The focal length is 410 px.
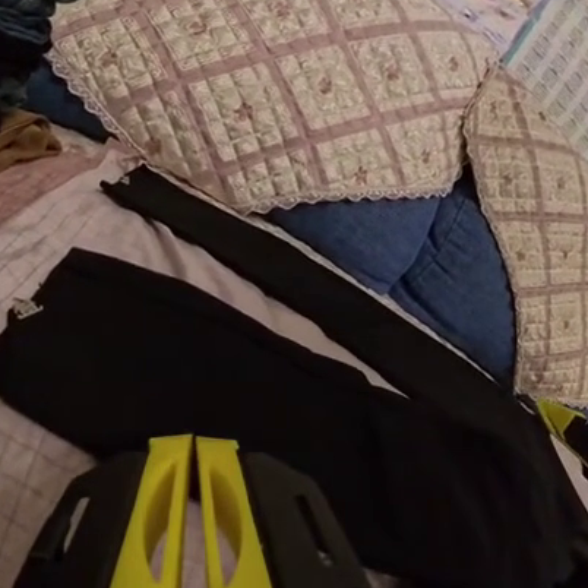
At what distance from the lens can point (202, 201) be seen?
2.842 feet

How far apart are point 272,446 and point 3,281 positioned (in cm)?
31.3

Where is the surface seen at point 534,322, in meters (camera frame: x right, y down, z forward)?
(0.737, 0.035, 1.199)

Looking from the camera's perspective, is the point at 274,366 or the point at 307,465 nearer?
the point at 307,465

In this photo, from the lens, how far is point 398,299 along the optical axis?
4.046 feet

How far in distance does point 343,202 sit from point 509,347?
67.7cm

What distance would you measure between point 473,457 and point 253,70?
2.885 feet

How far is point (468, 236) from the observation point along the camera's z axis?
117.6cm

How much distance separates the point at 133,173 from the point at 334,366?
1.739 ft

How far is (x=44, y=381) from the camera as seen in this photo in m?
0.277

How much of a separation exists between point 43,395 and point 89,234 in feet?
0.984

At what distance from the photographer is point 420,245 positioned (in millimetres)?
1181

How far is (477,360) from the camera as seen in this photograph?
127.9 centimetres

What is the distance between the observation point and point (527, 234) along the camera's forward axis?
3.883 feet

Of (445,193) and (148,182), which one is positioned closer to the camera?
(148,182)

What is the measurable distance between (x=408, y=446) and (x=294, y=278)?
375mm

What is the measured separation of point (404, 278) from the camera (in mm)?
1220

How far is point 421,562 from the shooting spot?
370 millimetres

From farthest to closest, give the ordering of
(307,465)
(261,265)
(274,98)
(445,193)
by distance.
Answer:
(445,193) → (274,98) → (261,265) → (307,465)

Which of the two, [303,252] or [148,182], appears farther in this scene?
[303,252]

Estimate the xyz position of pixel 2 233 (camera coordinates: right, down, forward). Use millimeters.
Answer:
(-318, -93, 401)

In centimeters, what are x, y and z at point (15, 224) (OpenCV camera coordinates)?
(-32.1, -10.7, 43.2)

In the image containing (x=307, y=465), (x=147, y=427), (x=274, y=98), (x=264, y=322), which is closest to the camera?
(x=147, y=427)
